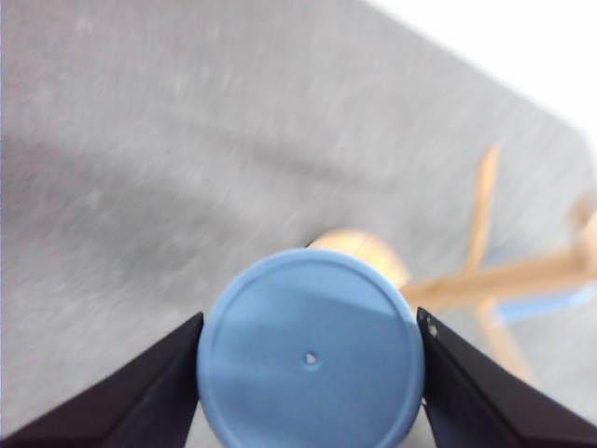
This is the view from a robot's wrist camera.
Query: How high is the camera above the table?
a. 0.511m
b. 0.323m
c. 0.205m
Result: b.
